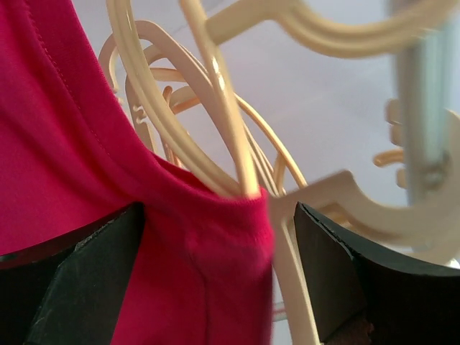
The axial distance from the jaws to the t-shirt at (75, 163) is 0.008 m.
